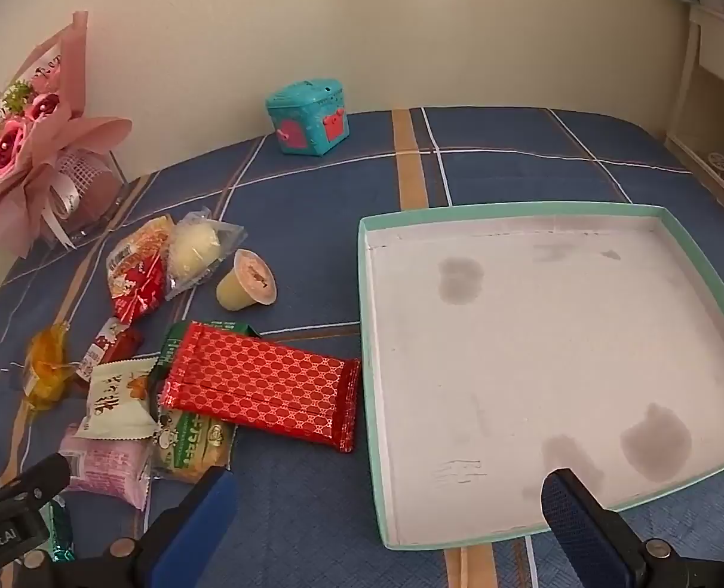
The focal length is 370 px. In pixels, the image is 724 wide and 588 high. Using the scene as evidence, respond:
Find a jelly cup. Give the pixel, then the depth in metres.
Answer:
[246, 287], 0.254 metres

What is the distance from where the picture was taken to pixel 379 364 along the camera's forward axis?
22.4cm

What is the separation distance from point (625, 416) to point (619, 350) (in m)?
0.048

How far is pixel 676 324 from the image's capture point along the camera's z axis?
7.99 inches

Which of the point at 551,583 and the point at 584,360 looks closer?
the point at 551,583

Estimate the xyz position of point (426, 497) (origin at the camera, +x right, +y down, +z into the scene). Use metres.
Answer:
(0.033, 0.104, 0.166)

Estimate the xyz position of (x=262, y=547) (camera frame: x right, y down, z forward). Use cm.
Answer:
(-5.8, 13.5, 16.1)

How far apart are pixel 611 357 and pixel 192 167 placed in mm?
575

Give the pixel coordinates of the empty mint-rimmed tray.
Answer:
(697, 263)

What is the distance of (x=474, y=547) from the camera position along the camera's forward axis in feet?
0.476

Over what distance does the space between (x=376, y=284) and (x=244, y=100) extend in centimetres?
40.7

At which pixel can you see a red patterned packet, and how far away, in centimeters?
(267, 389), 20.3 centimeters

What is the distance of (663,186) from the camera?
12.69 inches

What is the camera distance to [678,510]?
12.4cm

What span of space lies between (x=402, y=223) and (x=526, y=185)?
0.148m

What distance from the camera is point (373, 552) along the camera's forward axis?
6.00 inches

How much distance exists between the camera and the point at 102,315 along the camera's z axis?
320 millimetres

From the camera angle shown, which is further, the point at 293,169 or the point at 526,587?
the point at 293,169

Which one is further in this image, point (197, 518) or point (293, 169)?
point (293, 169)

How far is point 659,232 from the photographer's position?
0.261 meters
